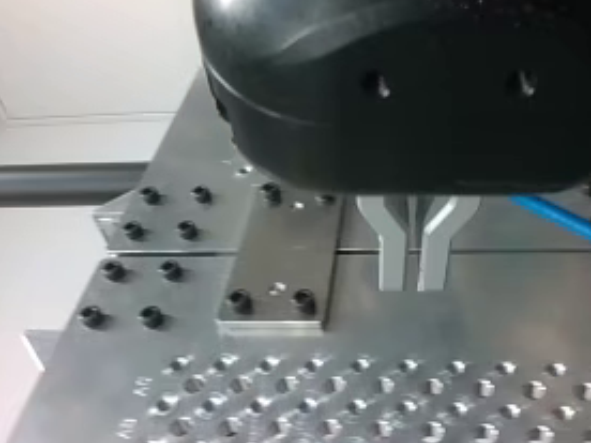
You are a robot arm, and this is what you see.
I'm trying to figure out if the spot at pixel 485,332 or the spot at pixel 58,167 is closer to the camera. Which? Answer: the spot at pixel 485,332
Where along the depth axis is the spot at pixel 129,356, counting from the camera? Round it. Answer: 30 cm
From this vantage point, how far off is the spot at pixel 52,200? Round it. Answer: 47 cm
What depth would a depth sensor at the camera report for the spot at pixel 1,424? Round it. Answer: 116 cm
